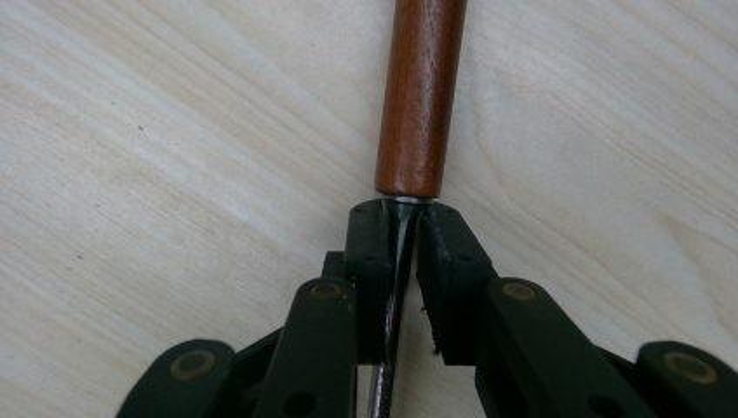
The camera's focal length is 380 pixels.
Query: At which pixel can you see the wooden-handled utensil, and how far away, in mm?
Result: 420,96, 82 mm
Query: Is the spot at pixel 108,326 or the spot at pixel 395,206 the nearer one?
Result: The closer one is the spot at pixel 395,206.
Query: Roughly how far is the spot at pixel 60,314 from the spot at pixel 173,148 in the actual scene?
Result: It's about 63 mm.
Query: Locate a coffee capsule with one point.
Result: I can't tell, because I don't see any coffee capsule.
